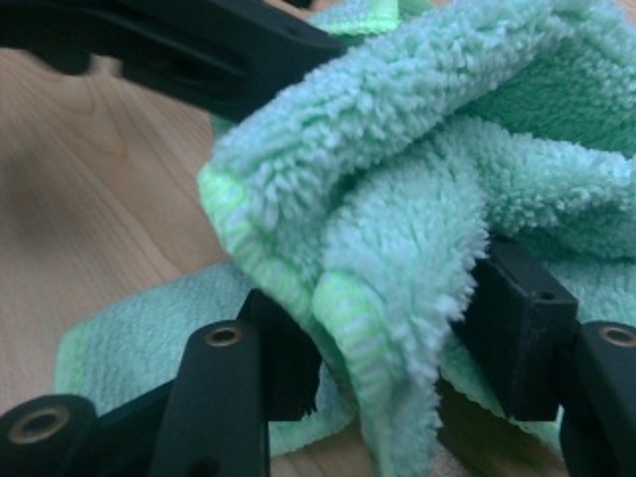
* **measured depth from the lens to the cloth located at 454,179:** 76 mm
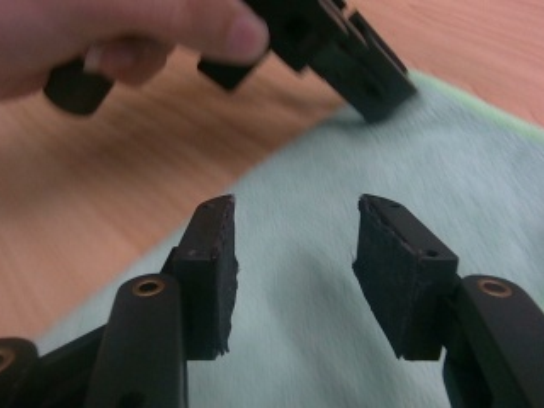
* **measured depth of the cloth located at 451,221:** 144 mm
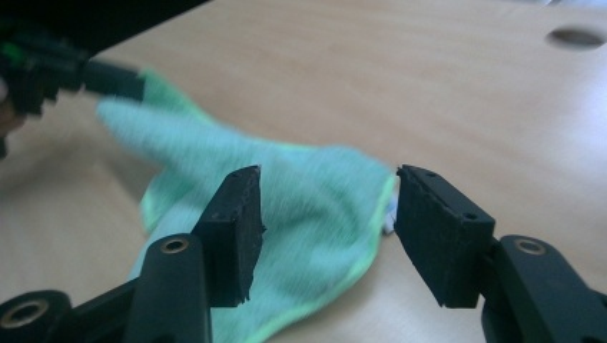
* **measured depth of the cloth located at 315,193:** 195 mm
